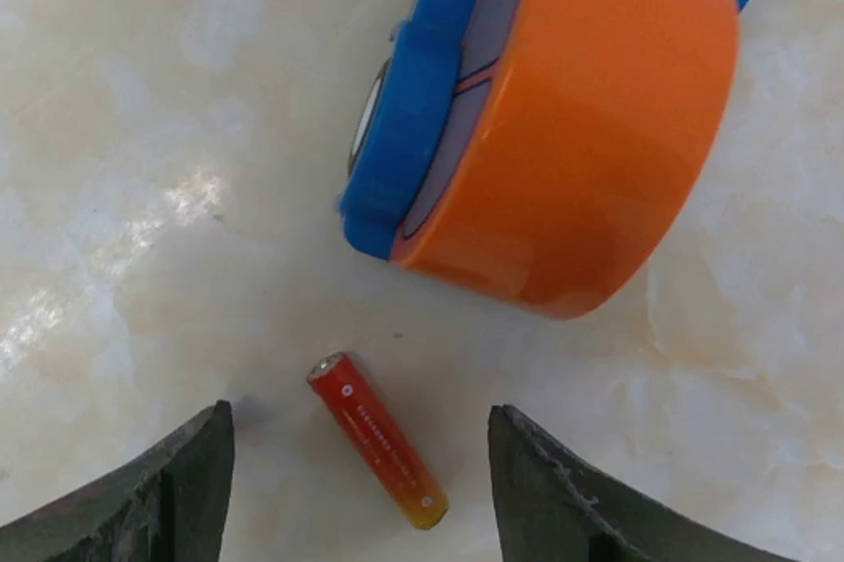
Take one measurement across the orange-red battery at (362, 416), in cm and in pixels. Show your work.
Actual size ≈ 4.5 cm
Opposite edges: (322, 360), (438, 521)
Size in the image = √((438 − 322)² + (521 − 360)²) = 198 px
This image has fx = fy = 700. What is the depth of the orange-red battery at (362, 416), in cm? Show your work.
Depth = focal length × actual size ÷ size in the image = 700 × 4.5 ÷ 198 = 15.9 cm
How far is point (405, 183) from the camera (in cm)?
11.9
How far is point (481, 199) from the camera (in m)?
0.099
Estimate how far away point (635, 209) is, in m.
0.098
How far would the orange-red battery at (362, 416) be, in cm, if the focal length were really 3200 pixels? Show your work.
Depth = focal length × actual size ÷ size in the image = 3200 × 4.5 ÷ 198 = 72.7 cm
